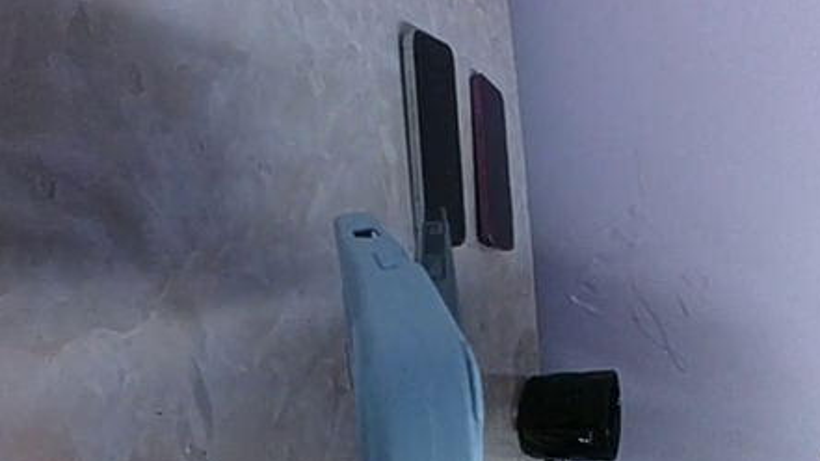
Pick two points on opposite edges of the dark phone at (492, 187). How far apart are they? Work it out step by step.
Real size ≈ 15.0 cm
Edge pixels: (485, 78), (496, 248)
Size in pixels = sqrt((496 - 485)^2 + (248 - 78)^2) = 170 px
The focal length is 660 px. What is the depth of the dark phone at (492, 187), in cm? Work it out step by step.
Depth = focal length * real size / size in pixels = 660 * 15.0 / 170 = 58.2 cm
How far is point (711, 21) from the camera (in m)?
0.673
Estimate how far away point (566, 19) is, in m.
0.745
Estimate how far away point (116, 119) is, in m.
0.207
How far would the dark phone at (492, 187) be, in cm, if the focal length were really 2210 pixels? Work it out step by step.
Depth = focal length * real size / size in pixels = 2210 * 15.0 / 170 = 195.0 cm
